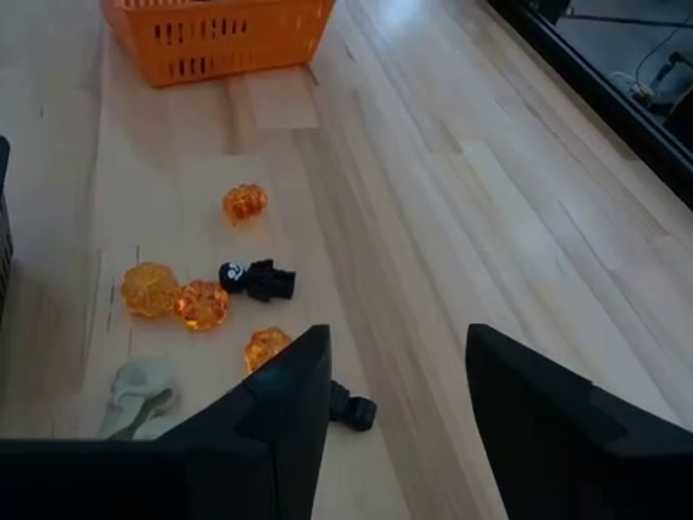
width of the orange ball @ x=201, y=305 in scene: 0.9 inches
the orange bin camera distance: 11.6 inches
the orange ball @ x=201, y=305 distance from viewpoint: 7.9 inches
